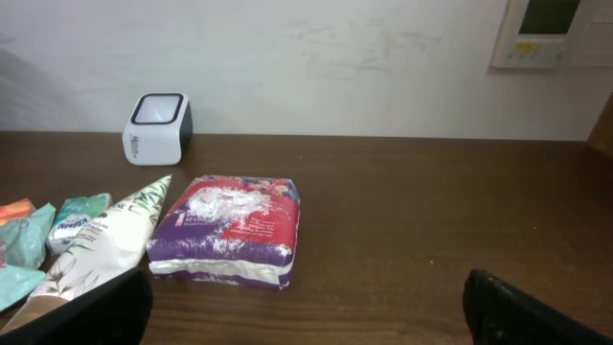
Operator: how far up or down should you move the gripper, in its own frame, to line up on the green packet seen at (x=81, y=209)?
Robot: Move 11.6 centimeters down.
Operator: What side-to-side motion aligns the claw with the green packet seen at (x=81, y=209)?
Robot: It's 25.8 centimeters left.
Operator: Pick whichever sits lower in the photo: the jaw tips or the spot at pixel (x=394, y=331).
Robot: In the photo, the spot at pixel (x=394, y=331) appears lower than the jaw tips.
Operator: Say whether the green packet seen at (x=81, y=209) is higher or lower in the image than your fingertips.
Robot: The green packet seen at (x=81, y=209) is higher in the image.
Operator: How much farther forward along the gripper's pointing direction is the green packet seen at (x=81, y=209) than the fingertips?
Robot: The green packet seen at (x=81, y=209): 23.1 centimeters.
